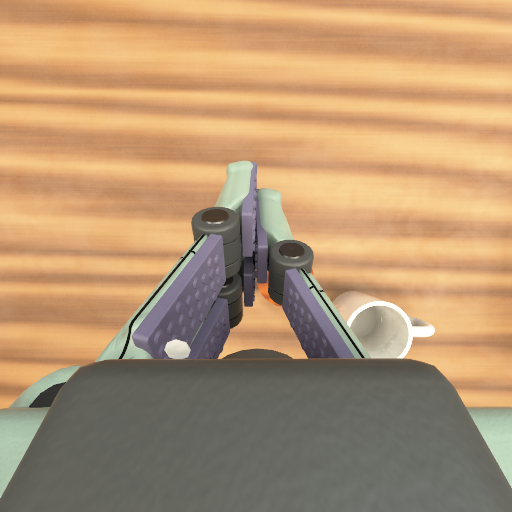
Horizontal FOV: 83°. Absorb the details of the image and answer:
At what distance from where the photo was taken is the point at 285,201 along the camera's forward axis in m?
0.347

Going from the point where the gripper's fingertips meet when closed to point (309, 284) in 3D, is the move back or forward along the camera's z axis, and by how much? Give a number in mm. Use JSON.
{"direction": "back", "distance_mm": 46}

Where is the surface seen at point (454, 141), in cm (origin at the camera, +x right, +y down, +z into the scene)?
(23.6, -13.6, 34.5)

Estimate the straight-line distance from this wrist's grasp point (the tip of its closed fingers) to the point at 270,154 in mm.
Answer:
238

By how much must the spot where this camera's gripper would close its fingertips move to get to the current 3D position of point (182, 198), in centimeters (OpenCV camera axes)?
(-8.7, -5.3, 21.5)

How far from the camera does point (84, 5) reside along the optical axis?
335 mm

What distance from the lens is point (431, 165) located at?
346 millimetres

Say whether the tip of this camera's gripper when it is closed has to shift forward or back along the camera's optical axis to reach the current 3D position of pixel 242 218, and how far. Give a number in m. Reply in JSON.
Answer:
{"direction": "back", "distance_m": 0.038}

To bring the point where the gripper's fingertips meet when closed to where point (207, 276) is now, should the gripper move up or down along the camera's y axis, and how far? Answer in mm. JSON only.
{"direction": "down", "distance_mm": 21}

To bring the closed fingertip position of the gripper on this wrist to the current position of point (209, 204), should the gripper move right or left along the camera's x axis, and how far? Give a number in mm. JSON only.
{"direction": "left", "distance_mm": 55}

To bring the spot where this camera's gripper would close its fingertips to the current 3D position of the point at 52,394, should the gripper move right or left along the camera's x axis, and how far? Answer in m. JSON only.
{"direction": "left", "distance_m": 0.031}

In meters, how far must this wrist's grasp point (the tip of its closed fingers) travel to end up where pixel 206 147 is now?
0.247

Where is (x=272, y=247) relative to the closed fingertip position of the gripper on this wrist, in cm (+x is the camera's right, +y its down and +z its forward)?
(0.6, 1.3, -3.3)

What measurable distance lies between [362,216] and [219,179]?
0.581 ft

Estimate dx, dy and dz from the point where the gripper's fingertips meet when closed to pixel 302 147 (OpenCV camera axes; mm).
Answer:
(56, -113, 213)

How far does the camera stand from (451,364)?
358mm

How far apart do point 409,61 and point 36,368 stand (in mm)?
580

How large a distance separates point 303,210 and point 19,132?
0.348 metres

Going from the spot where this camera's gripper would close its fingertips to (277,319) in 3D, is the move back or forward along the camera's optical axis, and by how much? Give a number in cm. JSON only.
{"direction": "forward", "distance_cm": 22.3}

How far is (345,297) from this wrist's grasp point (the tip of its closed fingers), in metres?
0.231
